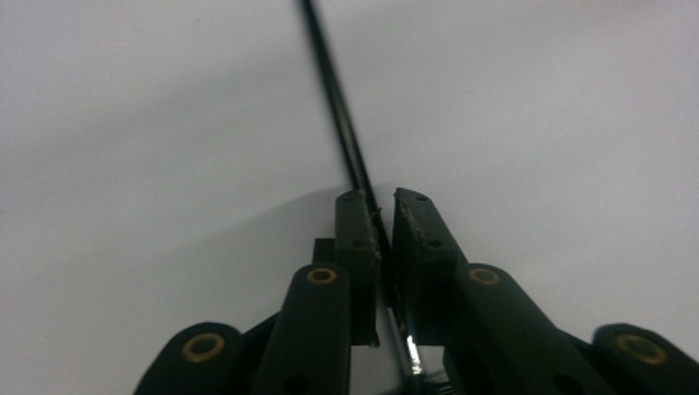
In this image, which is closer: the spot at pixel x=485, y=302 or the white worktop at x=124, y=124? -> the spot at pixel x=485, y=302
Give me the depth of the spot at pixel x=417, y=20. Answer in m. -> 0.122 metres
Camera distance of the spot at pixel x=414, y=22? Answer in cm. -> 12.2 centimetres
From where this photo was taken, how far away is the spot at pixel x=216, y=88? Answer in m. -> 0.119 metres
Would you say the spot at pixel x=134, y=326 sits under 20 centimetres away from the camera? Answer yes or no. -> yes
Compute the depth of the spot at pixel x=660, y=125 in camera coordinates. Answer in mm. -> 115 millimetres
